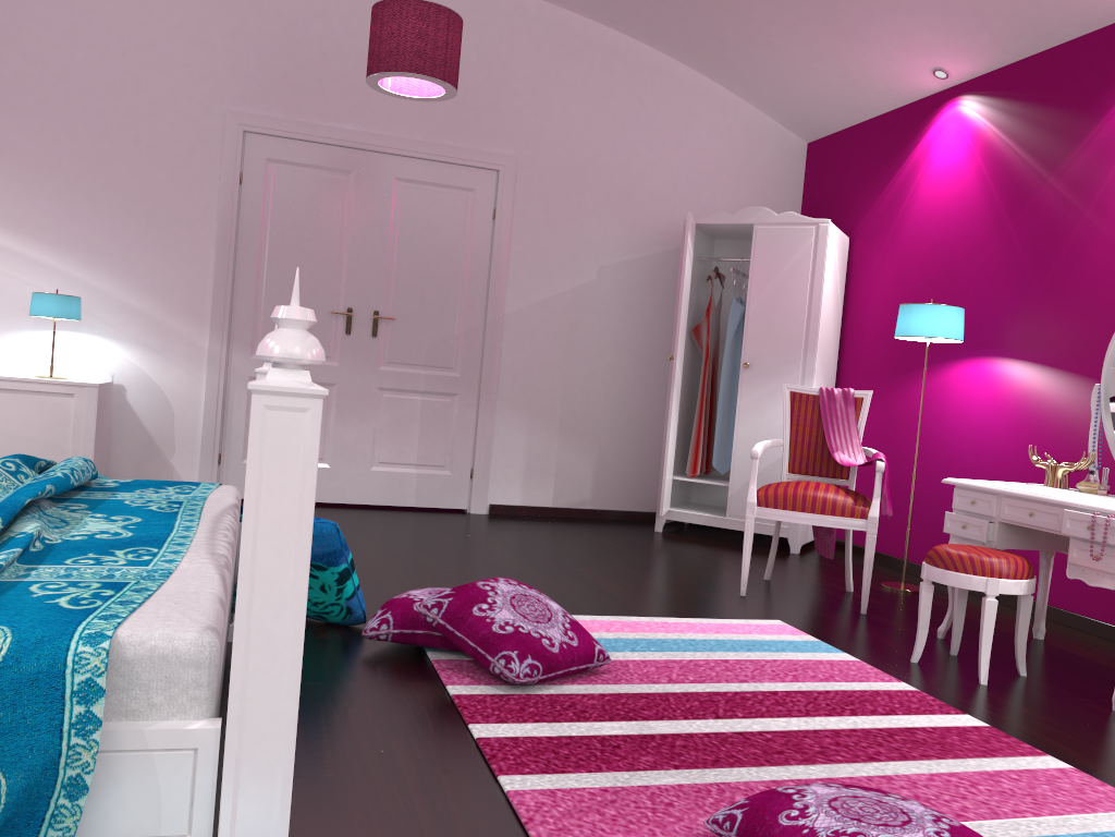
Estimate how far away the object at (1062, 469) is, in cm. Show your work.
Opposite edges: (1028, 451), (1094, 460)
True size ≈ 24.7 cm
Apparent size = √((1094 - 1028)² + (460 - 451)²) = 67 px
Focal length ≈ 970 px
Distance from the camera = focal length · true size / apparent size = 970 · 24.7 / 67 = 357.6 cm
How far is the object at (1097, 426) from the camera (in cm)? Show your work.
Opposite edges: (1099, 382), (1094, 470)
True size ≈ 31.8 cm
Apparent size = √((1099 - 1094)² + (470 - 382)²) = 88 px
Distance from the camera = focal length · true size / apparent size = 970 · 31.8 / 88 = 350.5 cm
